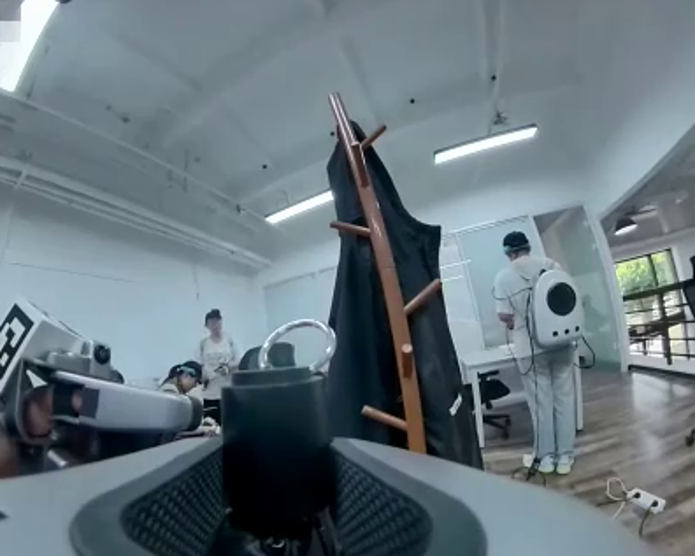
The segment joining the umbrella @ (x=271, y=476) and the spot at (x=155, y=153) has a length of 3.8 metres.
From the lens, the spot at (x=283, y=235) is about 4.6 metres away.
The direct distance between the spot at (x=125, y=462) and the spot at (x=283, y=235) works out to 4.8 metres.
The extra depth of the spot at (x=207, y=95) over the umbrella @ (x=271, y=476) is 2.2 metres.
The estimated depth of the spot at (x=234, y=100) from the camera is 2.4 metres.
The z-distance from the camera to the spot at (x=155, y=153) is 2.6 metres.
